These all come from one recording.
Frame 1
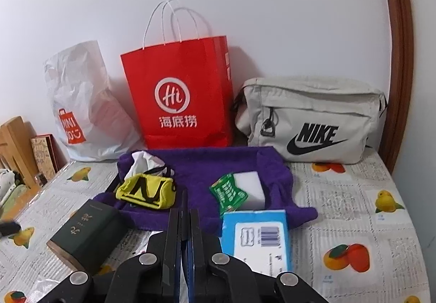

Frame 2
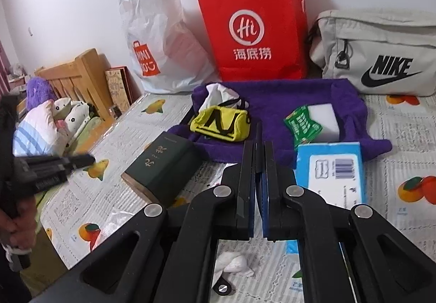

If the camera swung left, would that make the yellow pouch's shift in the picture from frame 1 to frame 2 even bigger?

Yes.

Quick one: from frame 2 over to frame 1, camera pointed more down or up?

Up.

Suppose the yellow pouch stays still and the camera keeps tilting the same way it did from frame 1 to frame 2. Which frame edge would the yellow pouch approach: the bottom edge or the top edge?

The top edge.

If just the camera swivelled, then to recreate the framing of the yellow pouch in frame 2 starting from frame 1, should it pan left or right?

Left.

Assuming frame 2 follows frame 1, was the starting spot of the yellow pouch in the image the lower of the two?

Yes.

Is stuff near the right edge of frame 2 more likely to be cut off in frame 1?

No.

